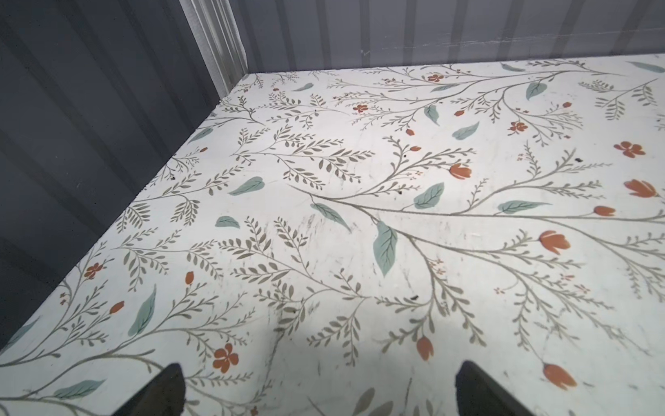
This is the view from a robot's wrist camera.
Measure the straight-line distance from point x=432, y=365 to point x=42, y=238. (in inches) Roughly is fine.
13 in

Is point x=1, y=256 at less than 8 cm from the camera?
No

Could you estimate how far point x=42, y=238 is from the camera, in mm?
226 mm

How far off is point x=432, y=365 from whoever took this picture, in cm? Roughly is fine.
14 cm

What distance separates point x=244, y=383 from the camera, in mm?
139 mm

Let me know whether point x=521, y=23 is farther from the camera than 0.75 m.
No

